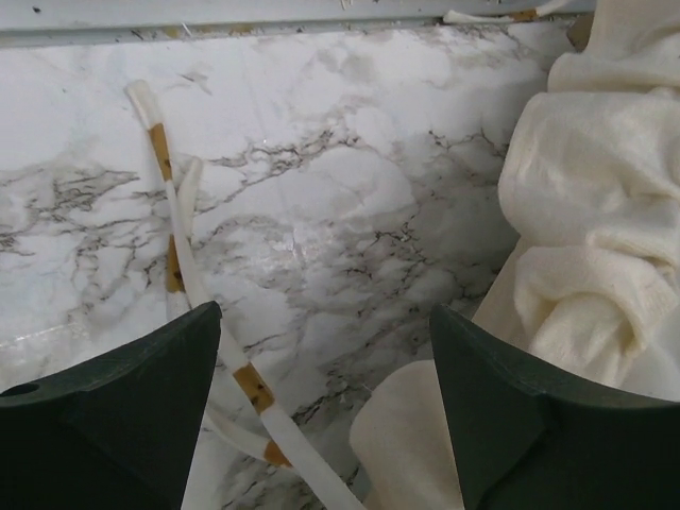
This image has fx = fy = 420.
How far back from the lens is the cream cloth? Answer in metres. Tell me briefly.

Depth: 0.209 metres.

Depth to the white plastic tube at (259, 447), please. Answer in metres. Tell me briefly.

0.239 metres, roughly.

